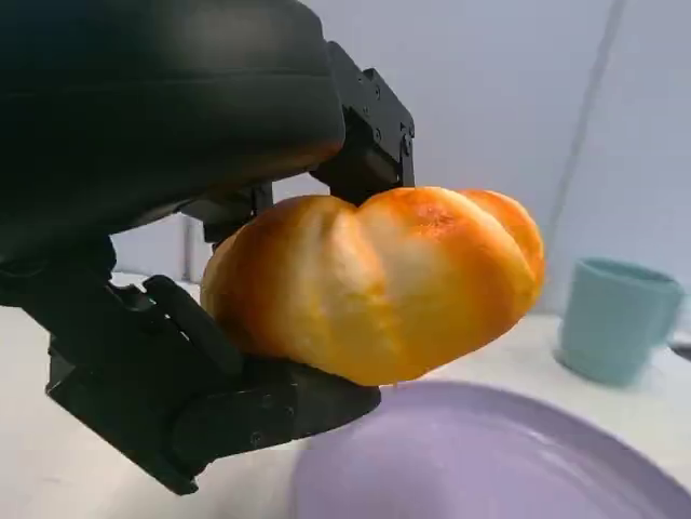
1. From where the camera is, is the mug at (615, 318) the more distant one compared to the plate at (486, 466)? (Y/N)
Y
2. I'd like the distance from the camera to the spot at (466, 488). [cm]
23.2 cm
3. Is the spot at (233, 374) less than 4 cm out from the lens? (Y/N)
N
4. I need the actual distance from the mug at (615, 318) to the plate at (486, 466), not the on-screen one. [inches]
7.3 in
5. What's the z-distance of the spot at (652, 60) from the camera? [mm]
407 mm
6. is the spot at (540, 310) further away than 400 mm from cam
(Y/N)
Y
